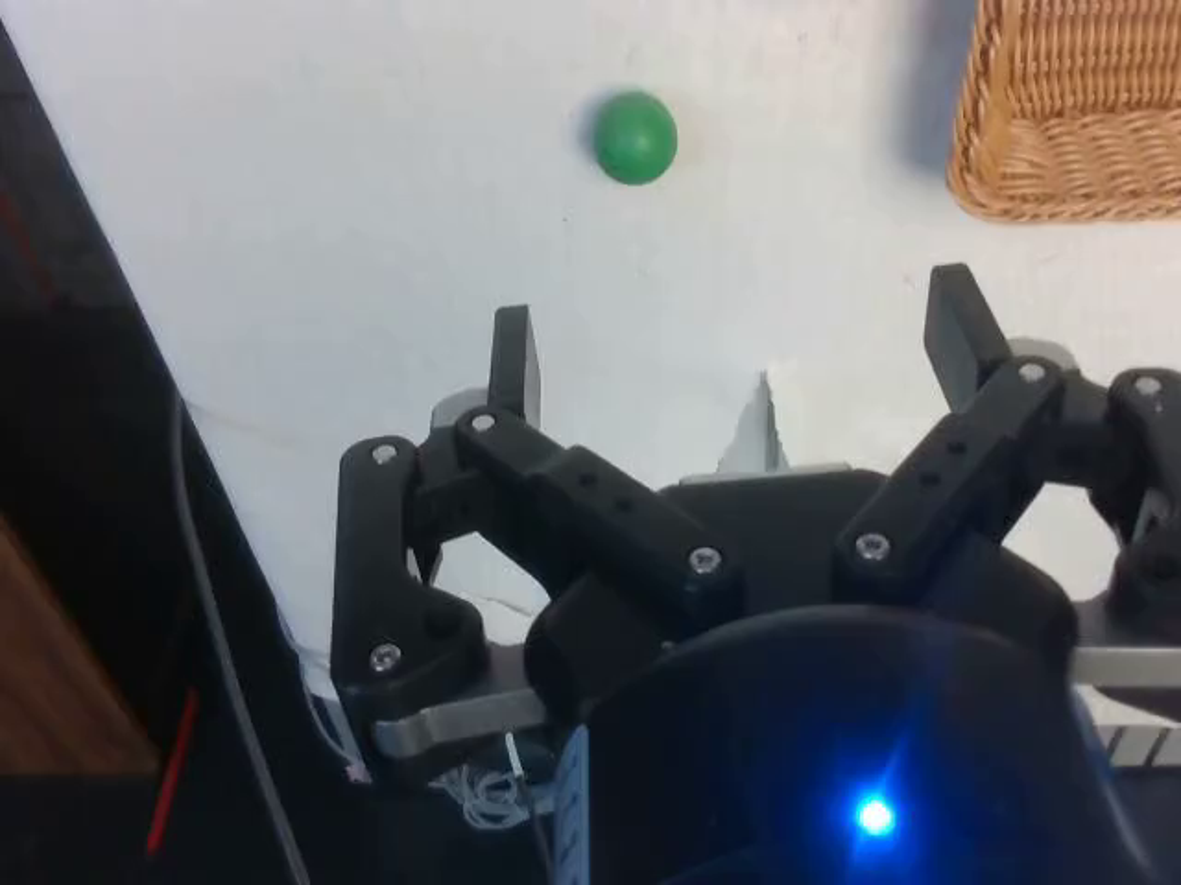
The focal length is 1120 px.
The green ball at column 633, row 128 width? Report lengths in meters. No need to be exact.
Maybe 0.04 m.
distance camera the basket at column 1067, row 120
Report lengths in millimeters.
Close to 559 mm.
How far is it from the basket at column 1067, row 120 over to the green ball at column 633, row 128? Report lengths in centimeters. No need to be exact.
Approximately 21 cm.
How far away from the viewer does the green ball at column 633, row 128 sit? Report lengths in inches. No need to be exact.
I'd estimate 22 in.
